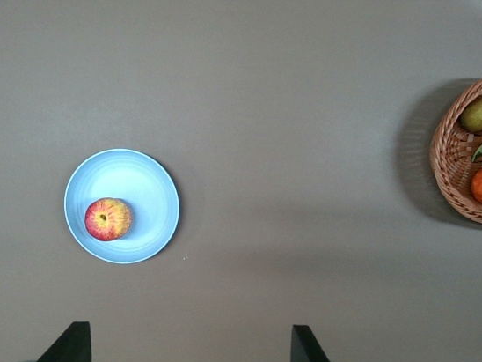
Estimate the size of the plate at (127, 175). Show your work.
True size ≈ 19.9 cm
Opposite edges: (121, 149), (121, 263)
Size in the image = 263 - 149 = 114 px
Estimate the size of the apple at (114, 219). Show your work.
True size ≈ 7.4 cm
Opposite edges: (84, 219), (131, 219)
Size in the image = 131 - 84 = 47 px
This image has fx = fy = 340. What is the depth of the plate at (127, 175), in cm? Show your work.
Depth = focal length · true size / size in the image = 340 · 19.9 / 114 = 59.4 cm
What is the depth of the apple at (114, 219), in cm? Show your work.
Depth = focal length · true size / size in the image = 340 · 7.4 / 47 = 53.5 cm
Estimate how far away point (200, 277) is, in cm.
62.8
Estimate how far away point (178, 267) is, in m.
0.626
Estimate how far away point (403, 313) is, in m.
0.637
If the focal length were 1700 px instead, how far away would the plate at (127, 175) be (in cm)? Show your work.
Depth = focal length · true size / size in the image = 1700 · 19.9 / 114 = 296.8 cm
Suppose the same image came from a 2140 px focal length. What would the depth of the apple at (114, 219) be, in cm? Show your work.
Depth = focal length · true size / size in the image = 2140 · 7.4 / 47 = 336.9 cm
